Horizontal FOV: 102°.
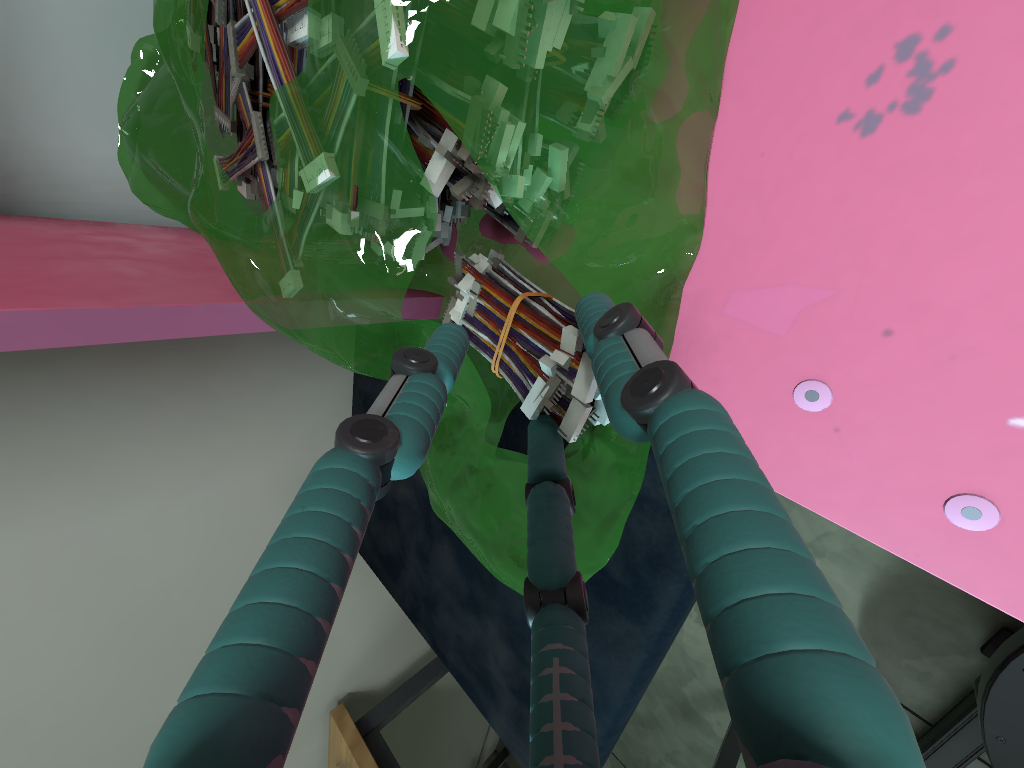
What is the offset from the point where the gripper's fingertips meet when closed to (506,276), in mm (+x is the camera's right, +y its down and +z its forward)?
(-10, -52, 42)

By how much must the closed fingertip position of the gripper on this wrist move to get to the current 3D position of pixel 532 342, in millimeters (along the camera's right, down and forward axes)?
(2, -15, 14)

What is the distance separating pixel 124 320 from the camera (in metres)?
0.169

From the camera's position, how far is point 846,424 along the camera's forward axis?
14.9 centimetres

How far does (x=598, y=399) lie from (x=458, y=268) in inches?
4.03

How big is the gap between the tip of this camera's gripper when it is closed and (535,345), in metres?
0.018

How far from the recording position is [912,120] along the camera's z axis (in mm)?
125

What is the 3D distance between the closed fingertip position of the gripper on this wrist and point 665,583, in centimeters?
13.6

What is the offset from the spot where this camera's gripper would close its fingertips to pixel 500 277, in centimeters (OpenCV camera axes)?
(-1.3, -4.9, 3.5)

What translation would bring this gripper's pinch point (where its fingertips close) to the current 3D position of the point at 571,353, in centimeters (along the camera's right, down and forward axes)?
(1.7, -0.9, -0.4)

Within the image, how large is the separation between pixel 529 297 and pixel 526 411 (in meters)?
0.053

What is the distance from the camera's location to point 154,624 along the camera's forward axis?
0.441 metres

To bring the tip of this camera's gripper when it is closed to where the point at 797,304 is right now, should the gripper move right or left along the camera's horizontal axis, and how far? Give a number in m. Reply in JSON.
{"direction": "right", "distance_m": 0.099}

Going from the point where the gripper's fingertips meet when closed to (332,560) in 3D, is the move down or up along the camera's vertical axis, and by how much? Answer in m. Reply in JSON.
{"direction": "down", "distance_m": 0.034}

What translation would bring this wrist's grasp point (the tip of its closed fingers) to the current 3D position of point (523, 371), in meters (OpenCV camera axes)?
(-0.002, -0.003, 0.019)

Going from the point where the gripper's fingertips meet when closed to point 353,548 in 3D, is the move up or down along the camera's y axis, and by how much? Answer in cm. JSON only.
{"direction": "down", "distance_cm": 3.4}

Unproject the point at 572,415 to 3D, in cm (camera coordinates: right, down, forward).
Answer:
(2.5, 1.3, 17.3)

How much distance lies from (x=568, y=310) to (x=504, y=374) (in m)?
0.042

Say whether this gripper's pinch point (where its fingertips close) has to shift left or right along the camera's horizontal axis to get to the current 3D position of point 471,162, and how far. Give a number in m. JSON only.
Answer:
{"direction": "left", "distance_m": 0.022}

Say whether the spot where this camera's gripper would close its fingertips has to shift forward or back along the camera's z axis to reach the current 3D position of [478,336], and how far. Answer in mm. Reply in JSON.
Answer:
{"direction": "forward", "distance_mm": 43}
